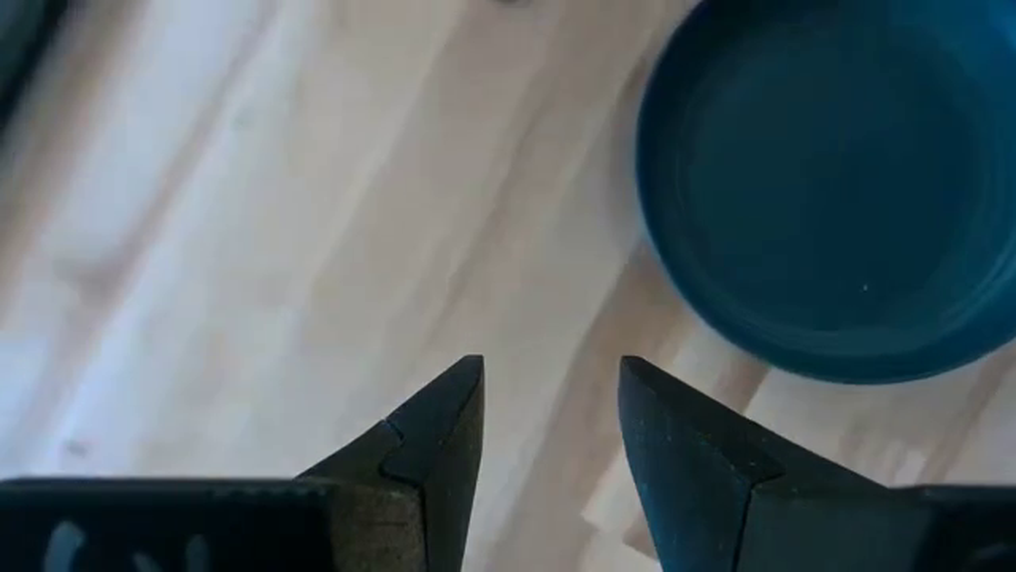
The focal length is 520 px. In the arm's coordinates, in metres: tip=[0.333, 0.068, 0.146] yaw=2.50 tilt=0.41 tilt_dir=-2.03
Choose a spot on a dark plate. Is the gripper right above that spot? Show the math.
Dark plate: pixel (827, 121)
Spot straight below the gripper: (557, 344)
Error right in the picture ≈ 0.131 m
Error up in the picture ≈ 0.108 m
Picture right, in the arm's axes = (cos(yaw), sin(yaw)) = (cos(2.50), sin(2.50)) = (-0.801, 0.598)
Picture up, in the arm's axes = (-sin(yaw), cos(yaw)) = (-0.598, -0.801)
Move = error right × picture right + error up × picture up = 0.131 × (-0.801, 0.598) + 0.108 × (-0.598, -0.801) = (-0.170, -0.008) m
Goal = tip + move = (0.333, 0.068) + (-0.170, -0.008) = (0.163, 0.060) m
Length of the move = √((-0.170)² + (-0.008)²) = 0.170 m
Lined up (within 0.02 m)? 0.170 ≥ 0.02, so no
